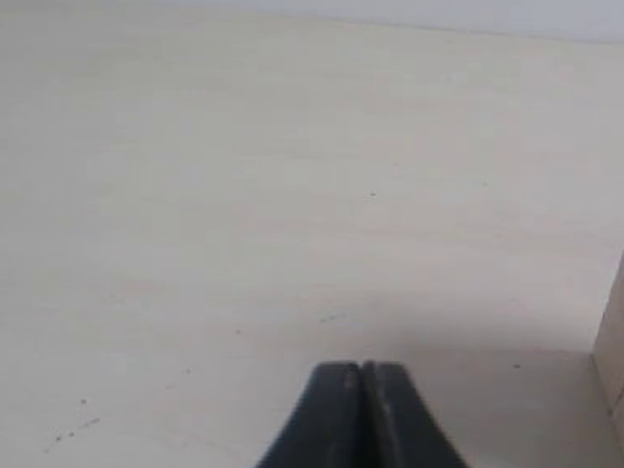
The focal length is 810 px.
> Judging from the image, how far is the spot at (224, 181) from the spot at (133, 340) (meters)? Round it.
0.12 m.
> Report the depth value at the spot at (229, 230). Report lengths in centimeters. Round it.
42 cm.
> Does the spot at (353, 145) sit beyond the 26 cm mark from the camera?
Yes.
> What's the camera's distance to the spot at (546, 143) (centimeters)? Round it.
49 cm.
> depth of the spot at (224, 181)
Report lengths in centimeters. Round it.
45 cm.
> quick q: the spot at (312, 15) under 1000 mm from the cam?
Yes.
